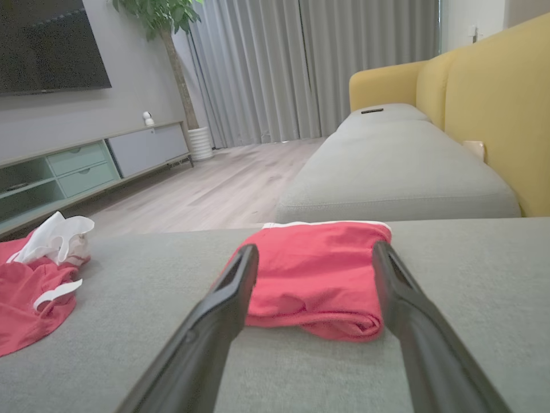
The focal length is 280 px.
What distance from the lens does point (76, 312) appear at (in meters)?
0.353

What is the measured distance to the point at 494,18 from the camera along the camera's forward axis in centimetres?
144.3

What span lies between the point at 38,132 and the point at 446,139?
2.649m

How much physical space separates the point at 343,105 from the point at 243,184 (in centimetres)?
206.6

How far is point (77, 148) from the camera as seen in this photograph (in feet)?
7.085

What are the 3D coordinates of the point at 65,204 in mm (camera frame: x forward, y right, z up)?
(2052, -1393, 8)

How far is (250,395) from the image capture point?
0.648 ft

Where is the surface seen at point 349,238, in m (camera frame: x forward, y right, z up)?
(0.287, 0.077, -0.033)

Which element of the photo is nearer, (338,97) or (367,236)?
(367,236)

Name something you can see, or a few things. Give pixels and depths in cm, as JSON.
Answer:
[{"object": "crumpled garment", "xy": [2, 299], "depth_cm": 38.0}, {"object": "folded garment", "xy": [314, 280], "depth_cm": 24.5}]

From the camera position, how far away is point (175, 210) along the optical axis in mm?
1949

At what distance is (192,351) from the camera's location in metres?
0.067

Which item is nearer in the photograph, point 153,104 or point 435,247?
point 435,247

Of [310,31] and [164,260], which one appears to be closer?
[164,260]

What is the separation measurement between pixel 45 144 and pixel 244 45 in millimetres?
2512

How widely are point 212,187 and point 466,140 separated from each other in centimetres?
182.0

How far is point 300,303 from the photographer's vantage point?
22.6 cm

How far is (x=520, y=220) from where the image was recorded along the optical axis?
1.124 feet
